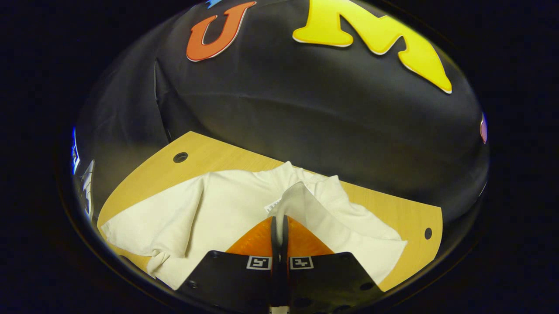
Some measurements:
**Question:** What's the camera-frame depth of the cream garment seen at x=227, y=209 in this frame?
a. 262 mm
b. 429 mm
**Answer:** a

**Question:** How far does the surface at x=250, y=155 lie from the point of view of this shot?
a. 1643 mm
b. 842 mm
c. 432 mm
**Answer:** c

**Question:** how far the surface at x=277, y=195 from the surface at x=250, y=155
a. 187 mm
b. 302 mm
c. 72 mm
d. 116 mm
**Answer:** a

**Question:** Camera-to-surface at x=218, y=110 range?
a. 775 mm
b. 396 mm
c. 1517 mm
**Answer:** b

